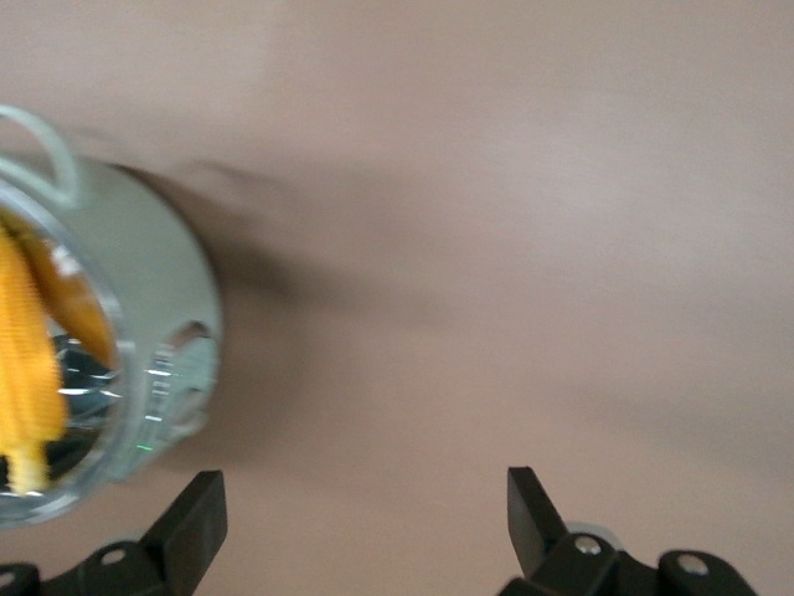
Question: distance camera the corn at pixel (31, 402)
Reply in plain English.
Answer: The distance from the camera to the corn at pixel (31, 402) is 29.6 cm.

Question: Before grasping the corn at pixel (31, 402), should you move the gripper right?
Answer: no

